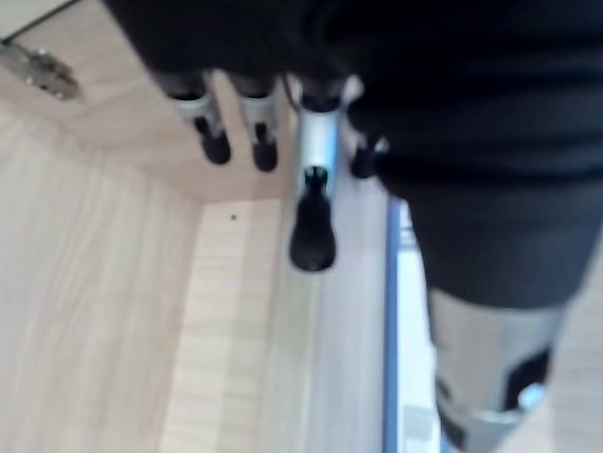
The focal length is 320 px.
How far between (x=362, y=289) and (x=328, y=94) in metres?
0.09

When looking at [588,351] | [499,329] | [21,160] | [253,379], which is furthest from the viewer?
[253,379]

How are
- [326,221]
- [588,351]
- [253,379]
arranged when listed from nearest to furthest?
[326,221] → [588,351] → [253,379]

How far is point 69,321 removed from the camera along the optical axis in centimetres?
38.8

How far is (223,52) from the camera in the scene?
66 millimetres

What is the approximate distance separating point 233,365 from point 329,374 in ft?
1.35

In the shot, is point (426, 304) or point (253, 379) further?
point (253, 379)

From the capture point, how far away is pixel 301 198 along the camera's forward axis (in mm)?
104

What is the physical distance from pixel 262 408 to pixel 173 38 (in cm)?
10.2

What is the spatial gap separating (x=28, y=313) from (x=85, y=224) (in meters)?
0.12

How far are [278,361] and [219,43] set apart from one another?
88 mm

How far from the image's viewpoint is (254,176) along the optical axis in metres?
0.47

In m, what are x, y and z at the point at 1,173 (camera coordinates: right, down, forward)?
(-0.313, -0.055, 0.333)

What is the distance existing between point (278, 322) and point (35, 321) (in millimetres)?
393

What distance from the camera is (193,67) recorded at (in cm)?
7.5

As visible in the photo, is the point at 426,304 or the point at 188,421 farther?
the point at 188,421

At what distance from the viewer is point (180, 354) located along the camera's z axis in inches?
20.46

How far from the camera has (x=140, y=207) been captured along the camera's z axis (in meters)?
0.48

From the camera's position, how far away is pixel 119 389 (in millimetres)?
441

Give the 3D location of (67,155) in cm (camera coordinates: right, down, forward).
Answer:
(-28.4, -8.6, 39.1)

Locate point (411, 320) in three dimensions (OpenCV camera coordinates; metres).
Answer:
(0.068, 0.058, 0.194)

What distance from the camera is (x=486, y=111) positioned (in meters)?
0.04
